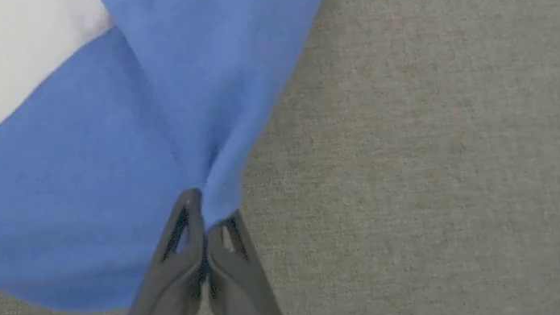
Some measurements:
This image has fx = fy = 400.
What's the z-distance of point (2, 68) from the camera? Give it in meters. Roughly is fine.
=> The range from the camera to point (2, 68) is 0.18 meters.
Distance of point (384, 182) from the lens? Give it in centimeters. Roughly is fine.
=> Seen from the camera, point (384, 182) lies at a depth of 18 centimeters.
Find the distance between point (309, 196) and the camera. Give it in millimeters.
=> The distance from the camera to point (309, 196) is 175 millimeters.
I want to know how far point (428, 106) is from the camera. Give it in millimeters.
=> From the lens, point (428, 106) is about 194 millimeters away.
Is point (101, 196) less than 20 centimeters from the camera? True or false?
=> True.
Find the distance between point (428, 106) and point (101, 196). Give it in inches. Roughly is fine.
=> A straight line from point (428, 106) to point (101, 196) would be 6 inches long.
